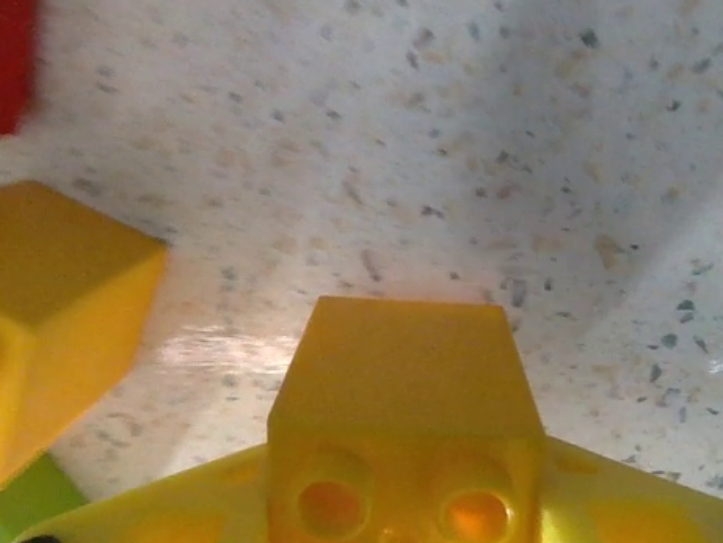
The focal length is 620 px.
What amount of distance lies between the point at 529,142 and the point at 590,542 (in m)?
0.061

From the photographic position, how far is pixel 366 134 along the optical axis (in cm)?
10.4

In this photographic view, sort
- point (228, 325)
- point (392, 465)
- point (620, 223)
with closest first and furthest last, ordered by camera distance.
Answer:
point (392, 465)
point (620, 223)
point (228, 325)

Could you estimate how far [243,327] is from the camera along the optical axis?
0.122 metres

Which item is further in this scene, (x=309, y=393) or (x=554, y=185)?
(x=554, y=185)

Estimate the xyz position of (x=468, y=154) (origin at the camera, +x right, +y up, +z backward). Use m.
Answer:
(0.018, 0.020, -0.102)

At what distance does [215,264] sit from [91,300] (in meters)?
0.025

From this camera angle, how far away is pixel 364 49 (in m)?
0.099

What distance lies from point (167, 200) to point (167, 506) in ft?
0.200

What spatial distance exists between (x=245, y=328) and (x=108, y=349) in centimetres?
2.5

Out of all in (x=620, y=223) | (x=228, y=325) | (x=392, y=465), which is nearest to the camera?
(x=392, y=465)

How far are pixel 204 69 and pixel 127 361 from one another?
2.38 inches

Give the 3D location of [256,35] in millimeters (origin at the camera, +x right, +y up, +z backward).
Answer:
(-18, 40, -103)

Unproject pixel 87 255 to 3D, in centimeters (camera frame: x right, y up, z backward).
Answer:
(-4.7, 0.3, -10.7)

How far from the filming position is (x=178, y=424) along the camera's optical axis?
0.437ft

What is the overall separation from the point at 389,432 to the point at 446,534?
0.043ft

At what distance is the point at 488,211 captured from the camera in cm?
10.4

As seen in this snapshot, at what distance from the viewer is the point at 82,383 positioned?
0.357ft

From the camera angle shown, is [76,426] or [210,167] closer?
[210,167]

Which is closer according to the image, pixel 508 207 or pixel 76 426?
pixel 508 207

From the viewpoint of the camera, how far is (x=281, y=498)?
0.073 meters

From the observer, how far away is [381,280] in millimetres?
112

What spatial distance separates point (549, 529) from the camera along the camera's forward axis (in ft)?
0.213
